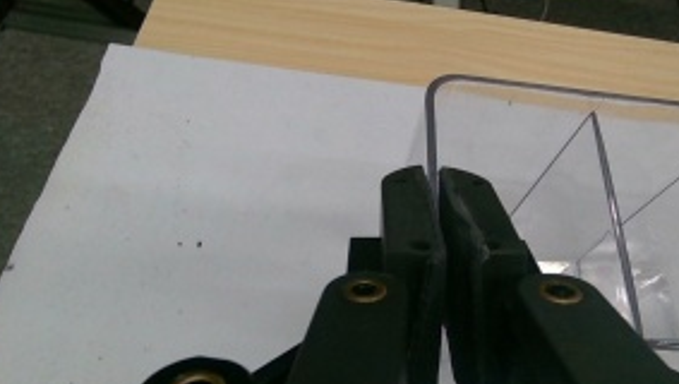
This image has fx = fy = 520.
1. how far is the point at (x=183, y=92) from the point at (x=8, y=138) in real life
912 mm.
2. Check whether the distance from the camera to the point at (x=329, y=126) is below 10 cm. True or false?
False.
